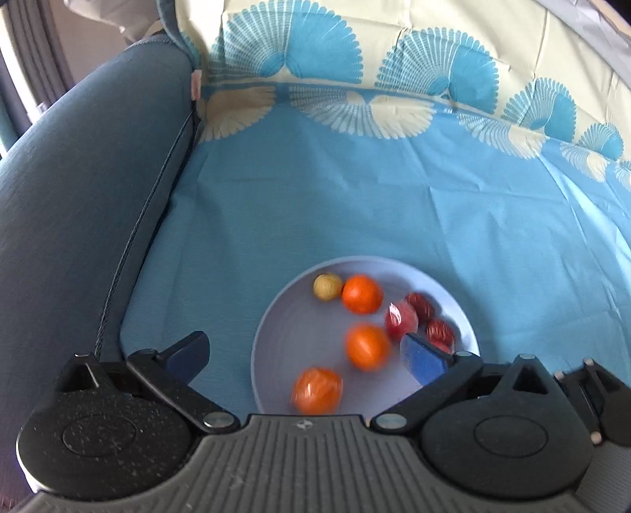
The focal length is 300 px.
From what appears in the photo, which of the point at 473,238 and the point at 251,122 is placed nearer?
the point at 473,238

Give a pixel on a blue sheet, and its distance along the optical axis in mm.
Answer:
(355, 205), 342 mm

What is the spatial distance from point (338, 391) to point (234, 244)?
7.22 inches

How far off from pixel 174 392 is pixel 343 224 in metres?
0.279

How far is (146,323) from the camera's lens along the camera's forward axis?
0.244m

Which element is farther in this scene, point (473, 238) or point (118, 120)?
point (473, 238)

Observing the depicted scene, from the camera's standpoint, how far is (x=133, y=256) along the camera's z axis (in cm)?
26.6

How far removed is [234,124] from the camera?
44.0cm

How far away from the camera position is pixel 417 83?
1.412 feet

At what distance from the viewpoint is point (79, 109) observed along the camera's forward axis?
21.5 cm

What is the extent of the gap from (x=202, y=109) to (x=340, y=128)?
23.8cm

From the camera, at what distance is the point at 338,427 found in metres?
0.058

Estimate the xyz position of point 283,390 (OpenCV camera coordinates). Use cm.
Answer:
(-1.8, 9.7, 21.2)

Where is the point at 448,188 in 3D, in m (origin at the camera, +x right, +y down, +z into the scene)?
(0.197, -0.105, 0.368)

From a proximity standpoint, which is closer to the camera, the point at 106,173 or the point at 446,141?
the point at 106,173

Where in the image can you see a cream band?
(453, 40)

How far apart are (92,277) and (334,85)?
467mm

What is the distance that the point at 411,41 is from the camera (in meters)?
0.380

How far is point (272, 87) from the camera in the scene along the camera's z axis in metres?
0.446
